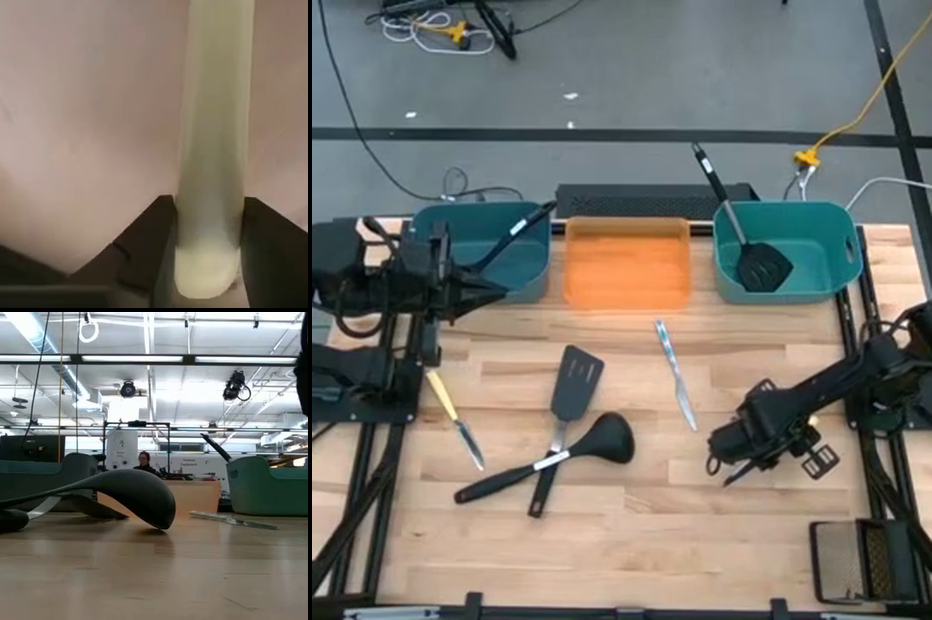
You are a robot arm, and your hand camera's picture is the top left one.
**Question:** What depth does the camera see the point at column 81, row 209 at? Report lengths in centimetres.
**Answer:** about 15.3cm

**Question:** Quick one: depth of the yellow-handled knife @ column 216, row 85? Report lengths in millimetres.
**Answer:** about 81mm

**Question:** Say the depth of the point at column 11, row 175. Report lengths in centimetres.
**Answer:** about 14.6cm

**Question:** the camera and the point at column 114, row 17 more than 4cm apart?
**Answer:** yes

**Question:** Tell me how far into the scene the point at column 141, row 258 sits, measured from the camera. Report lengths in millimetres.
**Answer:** about 69mm

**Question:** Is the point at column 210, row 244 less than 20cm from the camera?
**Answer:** yes

